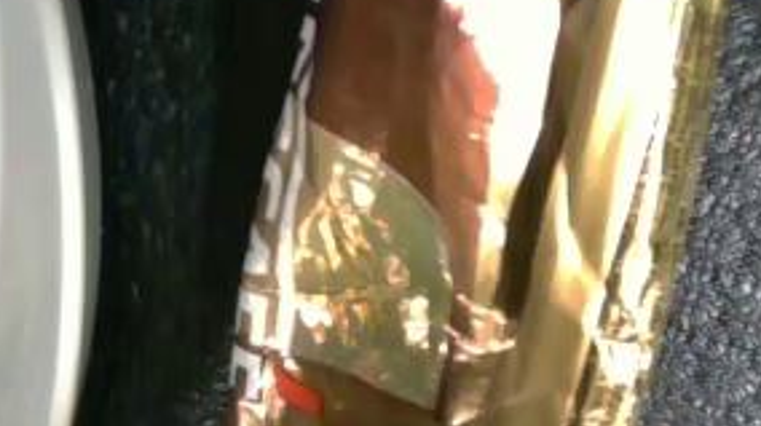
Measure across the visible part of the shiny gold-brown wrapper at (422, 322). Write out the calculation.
Physical size ≈ 3.6 cm
Opposite edges: (244, 278), (647, 379)
Size in pixels = sqrt((647 - 244)^2 + (379 - 278)^2) = 415 px
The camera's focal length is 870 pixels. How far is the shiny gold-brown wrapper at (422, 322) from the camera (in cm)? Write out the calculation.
Depth = focal length * physical size / size in pixels = 870 * 3.6 / 415 = 7.5 cm
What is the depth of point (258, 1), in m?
0.087
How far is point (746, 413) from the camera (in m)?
0.093
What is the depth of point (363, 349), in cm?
7.4
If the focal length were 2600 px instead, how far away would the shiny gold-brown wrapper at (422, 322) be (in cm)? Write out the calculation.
Depth = focal length * physical size / size in pixels = 2600 * 3.6 / 415 = 22.6 cm
